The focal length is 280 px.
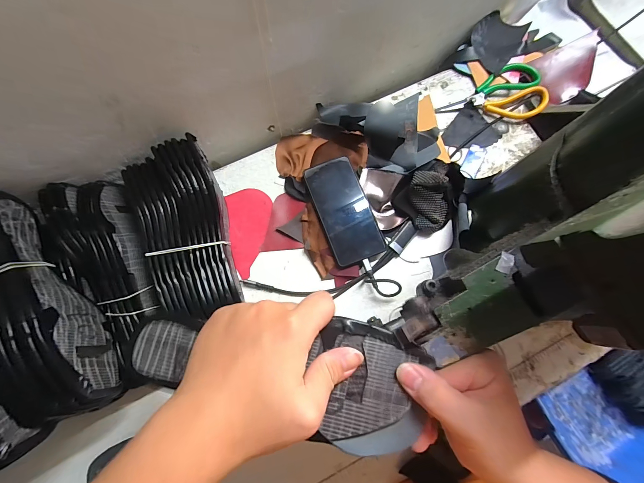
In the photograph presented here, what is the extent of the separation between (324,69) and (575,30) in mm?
476

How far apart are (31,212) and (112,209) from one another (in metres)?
0.081

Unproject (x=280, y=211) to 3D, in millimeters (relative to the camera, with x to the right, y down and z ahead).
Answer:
(-66, -47, 444)

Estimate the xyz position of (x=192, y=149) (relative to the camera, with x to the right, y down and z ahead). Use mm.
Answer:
(-168, -118, 365)

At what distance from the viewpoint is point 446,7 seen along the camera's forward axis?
1.410 feet

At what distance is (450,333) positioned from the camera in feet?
0.750

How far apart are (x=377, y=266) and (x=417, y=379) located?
0.223 meters

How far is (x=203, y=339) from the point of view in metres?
0.206

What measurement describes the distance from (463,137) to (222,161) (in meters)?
0.420

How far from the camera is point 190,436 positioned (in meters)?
0.161

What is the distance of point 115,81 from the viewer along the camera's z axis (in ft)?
0.989

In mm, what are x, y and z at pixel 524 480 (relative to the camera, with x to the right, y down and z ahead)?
(139, 164, 194)

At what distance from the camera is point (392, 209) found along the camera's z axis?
0.446 meters

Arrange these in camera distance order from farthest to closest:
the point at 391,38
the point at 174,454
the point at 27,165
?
the point at 391,38 → the point at 27,165 → the point at 174,454

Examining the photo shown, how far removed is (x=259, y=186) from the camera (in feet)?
1.501

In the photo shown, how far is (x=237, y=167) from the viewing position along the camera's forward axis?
466 mm

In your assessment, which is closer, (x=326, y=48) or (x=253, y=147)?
(x=326, y=48)

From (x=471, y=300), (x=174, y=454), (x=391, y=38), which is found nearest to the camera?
(x=174, y=454)

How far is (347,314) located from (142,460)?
0.966 feet

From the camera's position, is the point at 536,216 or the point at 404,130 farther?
the point at 404,130

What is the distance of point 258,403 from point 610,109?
333 millimetres

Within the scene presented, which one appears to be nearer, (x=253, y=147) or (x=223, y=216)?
(x=223, y=216)

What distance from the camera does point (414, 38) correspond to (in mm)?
461
